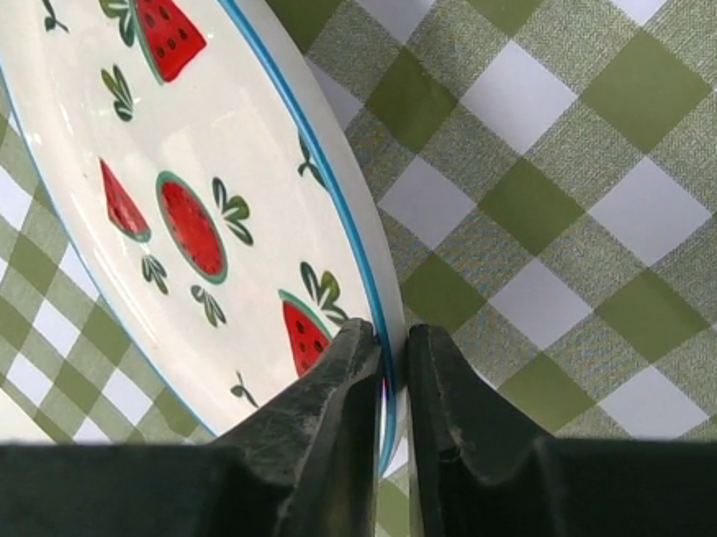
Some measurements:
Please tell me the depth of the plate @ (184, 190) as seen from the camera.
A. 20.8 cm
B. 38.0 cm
A. 20.8 cm
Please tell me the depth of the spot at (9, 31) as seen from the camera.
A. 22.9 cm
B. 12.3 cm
A. 22.9 cm
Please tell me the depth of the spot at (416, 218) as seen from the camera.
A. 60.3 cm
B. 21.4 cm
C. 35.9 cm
B. 21.4 cm
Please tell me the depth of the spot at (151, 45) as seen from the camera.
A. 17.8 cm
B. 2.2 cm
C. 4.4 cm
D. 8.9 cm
A. 17.8 cm
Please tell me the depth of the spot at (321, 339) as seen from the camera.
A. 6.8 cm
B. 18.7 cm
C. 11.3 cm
B. 18.7 cm
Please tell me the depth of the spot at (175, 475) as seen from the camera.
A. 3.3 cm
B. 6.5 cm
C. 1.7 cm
A. 3.3 cm
